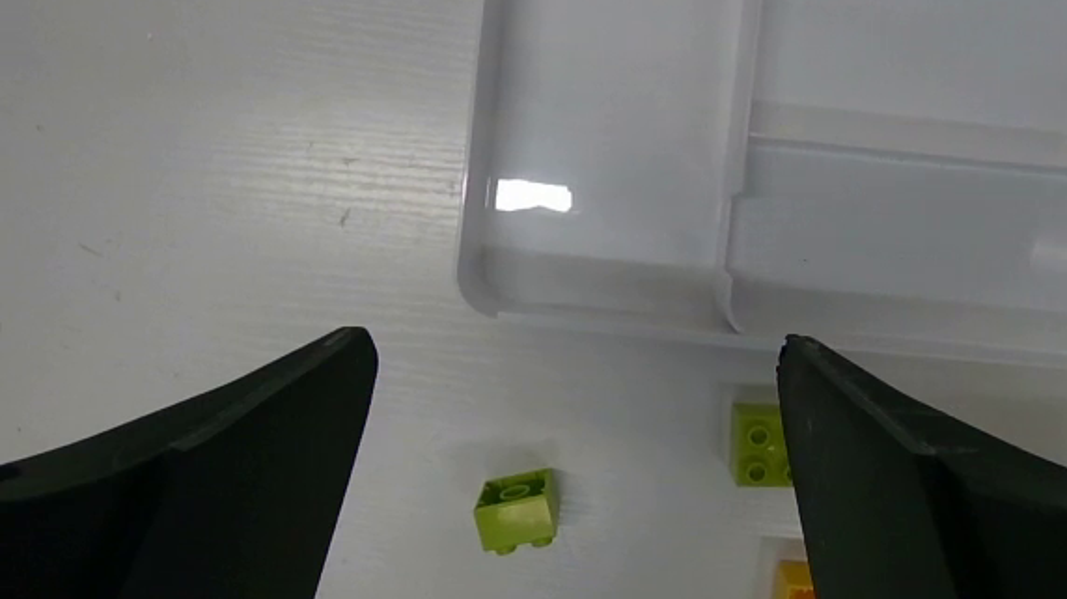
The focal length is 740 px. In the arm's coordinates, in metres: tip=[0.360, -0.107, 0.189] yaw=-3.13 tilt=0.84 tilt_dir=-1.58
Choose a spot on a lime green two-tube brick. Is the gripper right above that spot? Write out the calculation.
Lime green two-tube brick: at (515, 512)
Spot straight below the gripper: (577, 285)
Error right in the image ≈ -0.025 m
Error up in the image ≈ -0.093 m
Image right, in the arm's axes = (cos(yaw), sin(yaw)) = (cos(-3.13), sin(-3.13)) = (-1.000, -0.012)
Image up, in the arm's axes = (-sin(yaw), cos(yaw)) = (0.012, -1.000)
Move = error right × image right + error up × image up = -0.025 × (-1.000, -0.012) + (-0.093) × (0.012, -1.000) = (0.024, 0.093) m
Goal = tip + move = (0.360, -0.107) + (0.024, 0.093) = (0.384, -0.014) m
Length of the move = √(0.024² + 0.093²) = 0.096 m
Lined up (within 0.02 m)? 0.096 ≥ 0.02, so no
